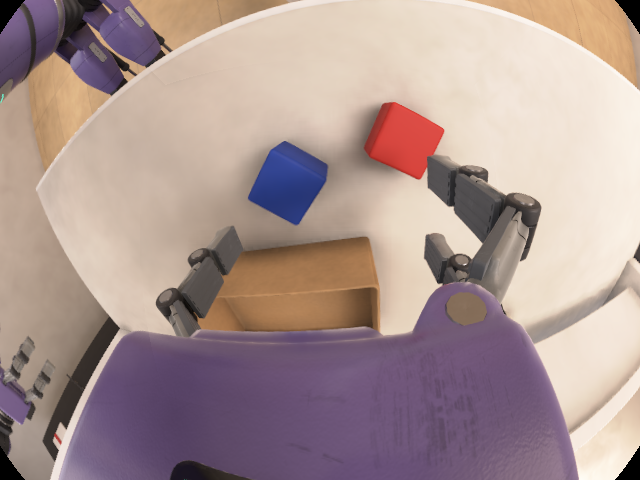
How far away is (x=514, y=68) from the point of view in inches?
5.10

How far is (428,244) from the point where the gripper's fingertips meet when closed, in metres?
0.068

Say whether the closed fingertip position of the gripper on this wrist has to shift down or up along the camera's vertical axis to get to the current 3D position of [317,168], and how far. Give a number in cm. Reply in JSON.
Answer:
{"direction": "up", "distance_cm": 4.8}

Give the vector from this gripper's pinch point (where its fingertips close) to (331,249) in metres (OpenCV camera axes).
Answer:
(0.006, 0.020, 0.095)

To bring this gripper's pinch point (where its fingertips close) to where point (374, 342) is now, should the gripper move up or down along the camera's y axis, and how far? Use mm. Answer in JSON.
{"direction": "down", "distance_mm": 25}

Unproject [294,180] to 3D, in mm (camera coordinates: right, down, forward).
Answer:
(-20, -46, 173)

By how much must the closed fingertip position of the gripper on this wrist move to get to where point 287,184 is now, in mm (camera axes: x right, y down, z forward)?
(-31, -33, 28)

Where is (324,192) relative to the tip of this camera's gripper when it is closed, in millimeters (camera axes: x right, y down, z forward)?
(-1, -38, 82)

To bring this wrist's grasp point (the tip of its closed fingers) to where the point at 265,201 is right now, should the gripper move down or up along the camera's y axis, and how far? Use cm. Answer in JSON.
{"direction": "up", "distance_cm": 2.2}

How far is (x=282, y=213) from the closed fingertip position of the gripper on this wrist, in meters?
0.057

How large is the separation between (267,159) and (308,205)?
0.049 metres

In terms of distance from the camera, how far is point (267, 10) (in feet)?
0.427

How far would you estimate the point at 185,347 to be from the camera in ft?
0.111

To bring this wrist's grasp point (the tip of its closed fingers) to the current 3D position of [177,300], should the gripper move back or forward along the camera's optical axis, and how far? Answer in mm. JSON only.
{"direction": "back", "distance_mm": 55}

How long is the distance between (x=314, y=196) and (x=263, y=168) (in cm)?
4.6

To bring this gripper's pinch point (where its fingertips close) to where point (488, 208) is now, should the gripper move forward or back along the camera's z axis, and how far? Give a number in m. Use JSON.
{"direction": "back", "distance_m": 0.081}

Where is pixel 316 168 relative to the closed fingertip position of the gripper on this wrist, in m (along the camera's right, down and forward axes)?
(-0.009, -0.047, 0.032)

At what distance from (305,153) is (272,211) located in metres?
0.062

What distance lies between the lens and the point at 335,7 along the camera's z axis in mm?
128

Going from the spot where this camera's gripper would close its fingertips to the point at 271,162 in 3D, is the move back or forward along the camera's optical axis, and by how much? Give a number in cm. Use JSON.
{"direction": "forward", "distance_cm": 1.9}
